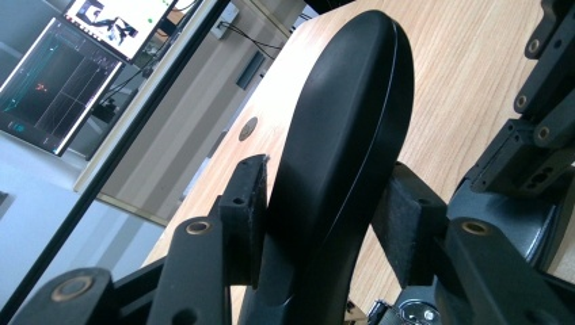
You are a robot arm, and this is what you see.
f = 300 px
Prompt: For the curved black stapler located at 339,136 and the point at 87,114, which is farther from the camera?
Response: The point at 87,114.

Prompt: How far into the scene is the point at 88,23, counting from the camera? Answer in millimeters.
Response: 1453 mm.

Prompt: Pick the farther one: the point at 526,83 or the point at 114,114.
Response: The point at 114,114.

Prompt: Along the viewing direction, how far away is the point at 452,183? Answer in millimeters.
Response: 190 mm.

